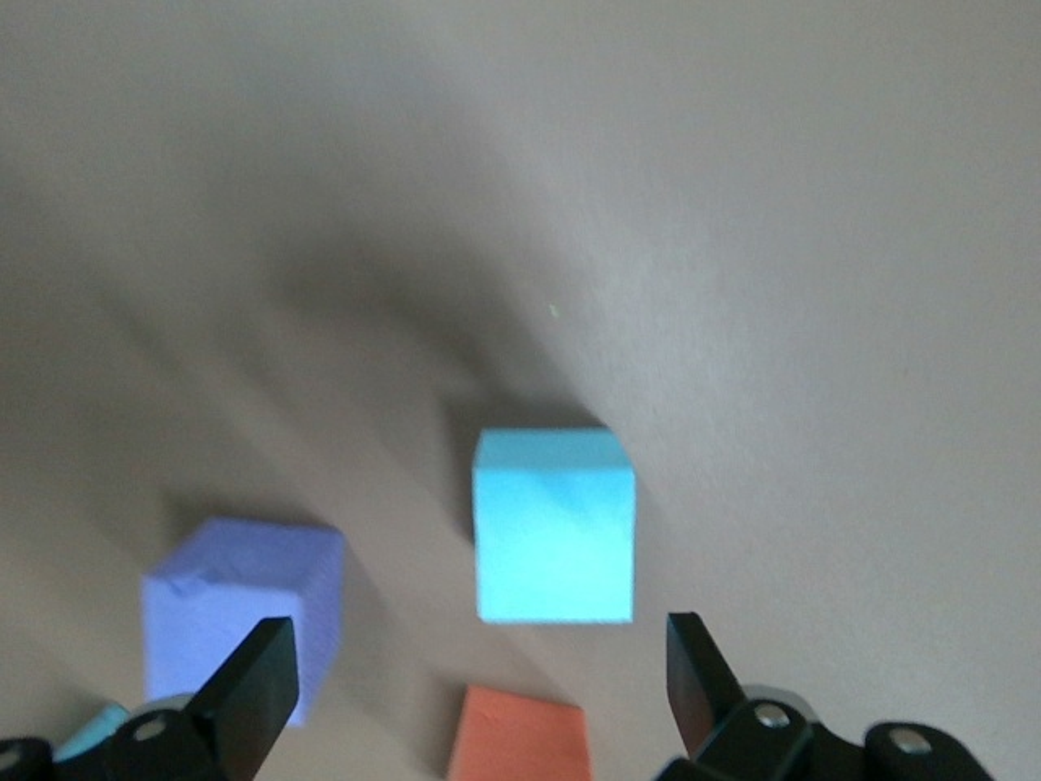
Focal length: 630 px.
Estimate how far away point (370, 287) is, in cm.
27.3
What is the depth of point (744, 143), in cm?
26.0
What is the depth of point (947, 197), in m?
0.26
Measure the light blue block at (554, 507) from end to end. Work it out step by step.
Physical size ≈ 7.9 cm
Edge pixels: (554, 430), (554, 622)
Apparent size = 622 - 430 = 192 px
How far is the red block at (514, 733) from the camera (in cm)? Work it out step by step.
Physical size ≈ 6.2 cm
Edge pixels: (457, 733), (586, 733)
Apparent size = 586 - 457 = 129 px
Depth = focal length * physical size / apparent size = 630 * 6.2 / 129 = 30.3 cm
